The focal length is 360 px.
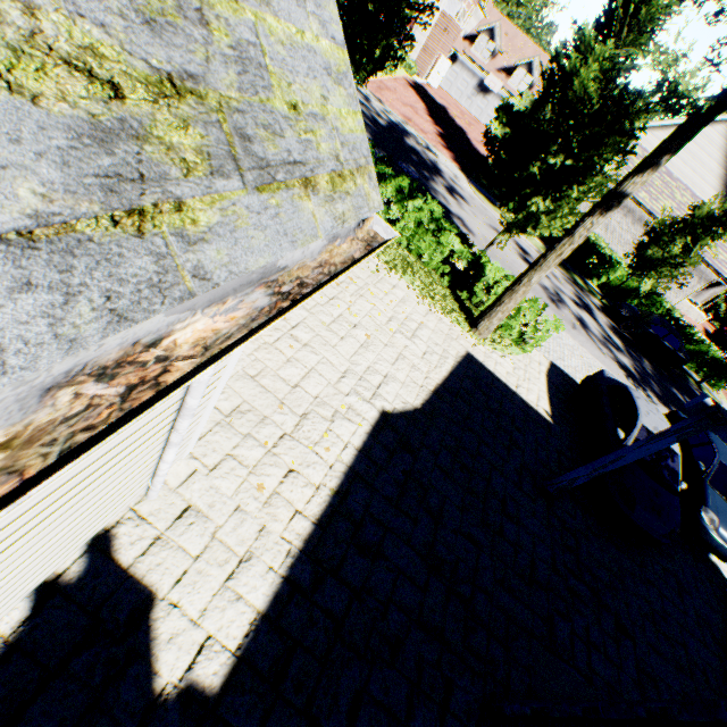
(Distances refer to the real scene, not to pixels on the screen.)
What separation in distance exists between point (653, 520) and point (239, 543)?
831cm

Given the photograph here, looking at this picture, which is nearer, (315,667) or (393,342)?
(315,667)

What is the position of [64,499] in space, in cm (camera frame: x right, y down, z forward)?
(-180, 82, 219)

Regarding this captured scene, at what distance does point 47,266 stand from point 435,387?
7.33m

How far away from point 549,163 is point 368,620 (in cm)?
1313

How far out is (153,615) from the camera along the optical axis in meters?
3.30

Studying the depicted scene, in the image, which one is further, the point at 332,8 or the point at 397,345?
the point at 397,345

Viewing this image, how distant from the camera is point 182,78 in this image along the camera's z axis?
1213 millimetres

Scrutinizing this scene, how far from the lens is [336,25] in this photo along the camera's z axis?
215 cm

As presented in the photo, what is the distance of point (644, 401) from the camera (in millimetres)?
9469

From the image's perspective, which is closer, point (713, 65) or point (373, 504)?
point (373, 504)

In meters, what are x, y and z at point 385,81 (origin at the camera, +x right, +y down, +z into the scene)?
(1.67, -21.25, 27.36)

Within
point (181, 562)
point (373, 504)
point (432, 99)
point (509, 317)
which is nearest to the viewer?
point (181, 562)

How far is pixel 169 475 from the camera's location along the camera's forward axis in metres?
4.06

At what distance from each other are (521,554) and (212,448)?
17.5 ft

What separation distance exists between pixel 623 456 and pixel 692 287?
89.4 ft

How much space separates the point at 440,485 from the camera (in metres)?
6.14

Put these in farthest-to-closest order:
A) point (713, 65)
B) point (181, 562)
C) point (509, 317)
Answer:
point (509, 317) > point (713, 65) > point (181, 562)

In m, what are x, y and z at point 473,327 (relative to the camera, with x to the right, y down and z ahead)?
(3.13, -1.02, 10.37)

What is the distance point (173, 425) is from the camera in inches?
113

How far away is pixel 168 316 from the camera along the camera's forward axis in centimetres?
128

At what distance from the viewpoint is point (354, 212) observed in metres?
2.24

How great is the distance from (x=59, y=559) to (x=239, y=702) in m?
2.01
